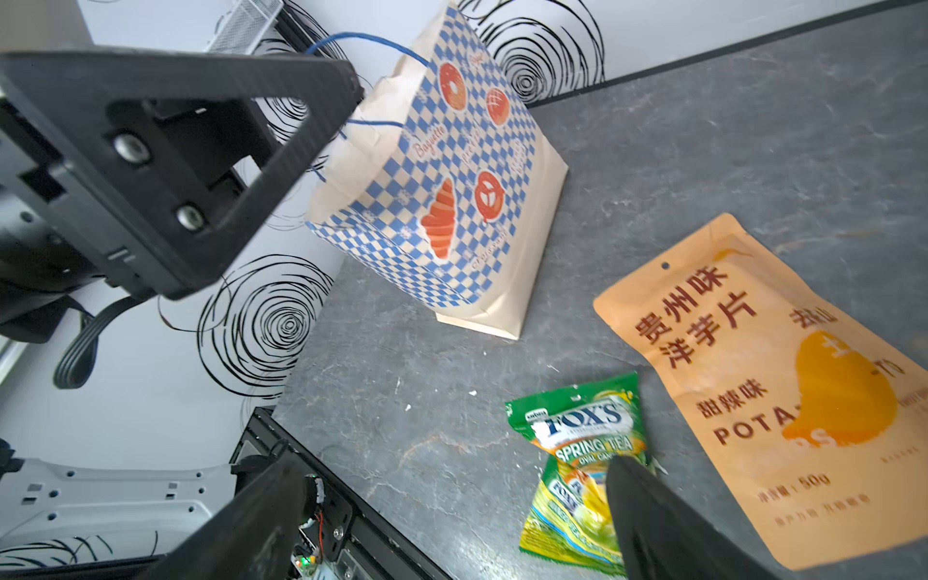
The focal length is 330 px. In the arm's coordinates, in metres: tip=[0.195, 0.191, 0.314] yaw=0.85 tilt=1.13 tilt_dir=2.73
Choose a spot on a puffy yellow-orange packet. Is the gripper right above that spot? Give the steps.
Puffy yellow-orange packet: pixel (800, 399)
Spot straight below the gripper: (628, 497)
Error right in the picture: about 0.144 m
Error up in the picture: about 0.056 m
Picture right, in the arm's axes = (cos(yaw), sin(yaw)) = (cos(0.85), sin(0.85)) = (0.660, 0.751)
Picture up, in the arm's axes = (-sin(yaw), cos(yaw)) = (-0.751, 0.660)
Move = error right * picture right + error up * picture up = 0.144 * (0.660, 0.751) + 0.056 * (-0.751, 0.660) = (0.053, 0.145) m
Target = tip + move = (0.195, 0.191) + (0.053, 0.145) = (0.248, 0.336) m
Distance to move = sqrt(0.053^2 + 0.145^2) = 0.154 m
Lined up (within 0.02 m)? 0.154 >= 0.02, so no
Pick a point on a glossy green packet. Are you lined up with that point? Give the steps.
Glossy green packet: pixel (581, 421)
Spot straight below the gripper: (628, 497)
Error right in the picture: about -0.017 m
Error up in the picture: about 0.058 m
Picture right, in the arm's axes = (cos(yaw), sin(yaw)) = (cos(0.85), sin(0.85)) = (0.660, 0.751)
Picture up, in the arm's axes = (-sin(yaw), cos(yaw)) = (-0.751, 0.660)
Move = error right * picture right + error up * picture up = -0.017 * (0.660, 0.751) + 0.058 * (-0.751, 0.660) = (-0.055, 0.026) m
Target = tip + move = (0.195, 0.191) + (-0.055, 0.026) = (0.140, 0.217) m
Distance to move = sqrt((-0.055)^2 + 0.026^2) = 0.061 m
Lined up (within 0.02 m)? 0.061 >= 0.02, so no
